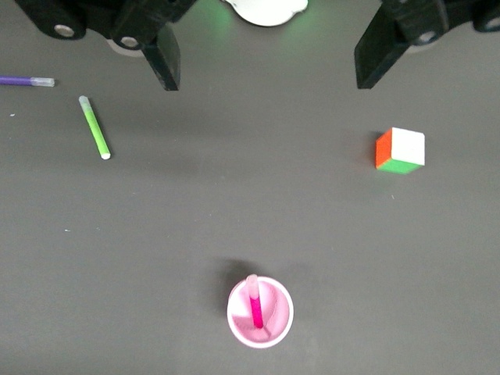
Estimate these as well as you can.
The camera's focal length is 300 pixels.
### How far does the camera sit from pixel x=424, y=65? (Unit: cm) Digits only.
66

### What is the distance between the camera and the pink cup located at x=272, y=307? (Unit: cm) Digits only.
49

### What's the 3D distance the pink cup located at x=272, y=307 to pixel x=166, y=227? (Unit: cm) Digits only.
22

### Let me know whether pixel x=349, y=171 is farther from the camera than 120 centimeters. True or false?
False

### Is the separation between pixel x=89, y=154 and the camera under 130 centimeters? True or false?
True

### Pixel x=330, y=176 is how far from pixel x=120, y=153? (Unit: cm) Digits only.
39

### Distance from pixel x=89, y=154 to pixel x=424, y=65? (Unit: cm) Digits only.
71

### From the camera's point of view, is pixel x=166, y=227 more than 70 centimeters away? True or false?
False

